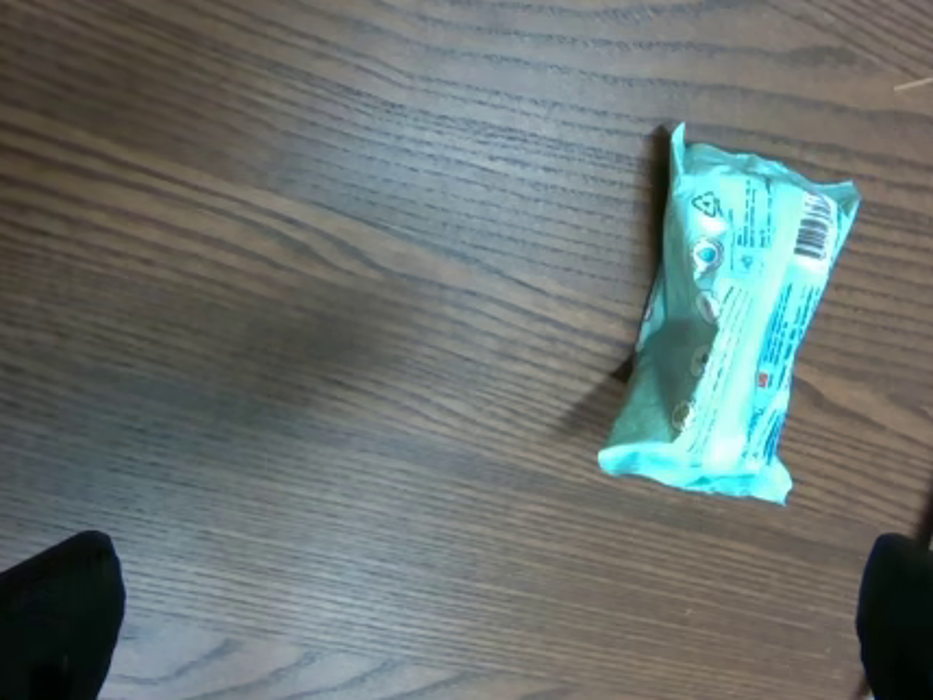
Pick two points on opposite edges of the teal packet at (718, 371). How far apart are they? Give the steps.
Real size ≈ 12.2 cm
Edges: (691, 489), (767, 161)
Size in the image = √((767 - 691)² + (489 - 161)²) = 337 px
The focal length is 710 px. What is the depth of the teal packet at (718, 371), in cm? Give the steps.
Distance = focal length · real size / size in the image = 710 · 12.2 / 337 = 25.7 cm
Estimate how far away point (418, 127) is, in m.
0.235
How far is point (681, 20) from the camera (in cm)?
24.8
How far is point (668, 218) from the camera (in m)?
0.249
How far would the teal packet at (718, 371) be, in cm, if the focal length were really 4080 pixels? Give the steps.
Distance = focal length · real size / size in the image = 4080 · 12.2 / 337 = 147.7 cm
